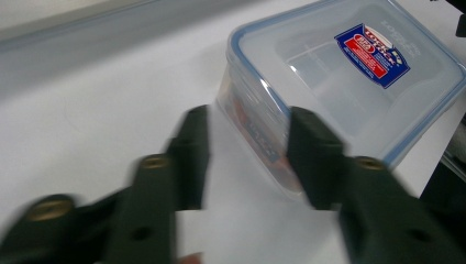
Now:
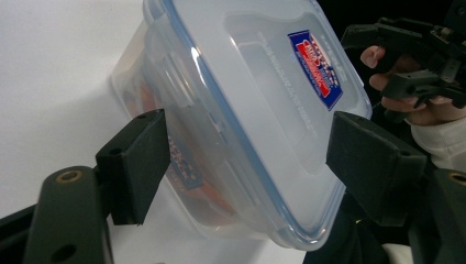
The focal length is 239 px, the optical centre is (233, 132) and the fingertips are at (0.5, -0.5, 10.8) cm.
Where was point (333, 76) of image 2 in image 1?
[395, 56]
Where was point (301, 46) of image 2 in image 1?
[351, 41]
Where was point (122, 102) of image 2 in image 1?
[225, 112]
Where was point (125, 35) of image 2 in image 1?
[222, 69]
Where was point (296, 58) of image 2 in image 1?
[343, 54]
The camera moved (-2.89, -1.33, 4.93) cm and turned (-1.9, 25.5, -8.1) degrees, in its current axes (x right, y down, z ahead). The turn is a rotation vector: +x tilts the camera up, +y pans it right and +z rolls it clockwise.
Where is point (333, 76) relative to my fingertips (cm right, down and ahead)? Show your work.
In image 1: (395, 56)
Lens distortion: small
Corrected for the turn = (395, 56) rotated by (1.9, -25.5, 8.1) degrees = (278, 74)
Shift in x = 278 - 333 = -55 px
Pixels from centre = 278 - 233 = 45 px
Depth = (focal length × move right - pixels from centre × move ahead) / shift = (239 × (-2.89) - 45 × 4.93) / (-55) = (-690.71 - 221.85) / (-55) = -912.56 / (-55) = 16.6 cm
Right of the camera = (x - centre x) × depth / focal length = (333 - 233) × 16.6 / 239 = 6.9 cm
Down from the camera = (y - centre y) × depth / focal length = (76 - 132) × 16.6 / 239 = -3.9 cm
Offset = (right, down, depth) - fingertips = (6.9, -3.9, 16.6) - (0.5, -0.5, 10.8) = (6.4, -3.4, 5.8) cm
If I closed now, would that point be between the fingertips? no
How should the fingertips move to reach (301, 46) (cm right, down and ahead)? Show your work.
In image 1: (351, 41)
Lens distortion: small
Corrected for the turn = (351, 41) rotated by (1.9, -25.5, 8.1) degrees = (248, 51)
Shift in x = 248 - 301 = -53 px
Pixels from centre = 248 - 233 = 15 px
Depth = (focal length × move right - pixels from centre × move ahead) / shift = (239 × (-2.89) - 15 × 4.93) / (-53) = (-690.71 - 73.95) / (-53) = -764.66 / (-53) = 14.4 cm
Right of the camera = (x - centre x) × depth / focal length = (301 - 233) × 14.4 / 239 = 4.1 cm
Down from the camera = (y - centre y) × depth / focal length = (46 - 132) × 14.4 / 239 = -5.2 cm
Offset = (right, down, depth) - fingertips = (4.1, -5.2, 14.4) - (0.5, -0.5, 10.8) = (3.6, -4.7, 3.6) cm
If I closed now, would that point be between the fingertips? no
